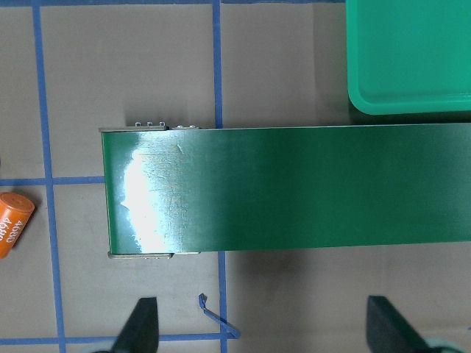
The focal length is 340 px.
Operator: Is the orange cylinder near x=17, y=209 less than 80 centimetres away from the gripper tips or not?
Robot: yes
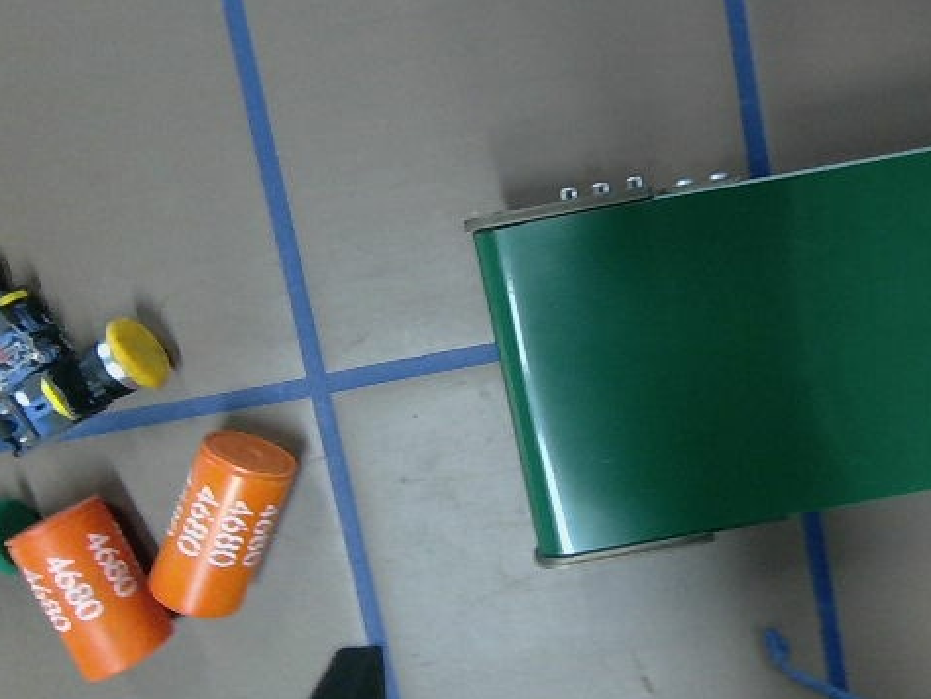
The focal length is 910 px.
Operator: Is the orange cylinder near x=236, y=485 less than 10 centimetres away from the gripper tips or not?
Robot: no
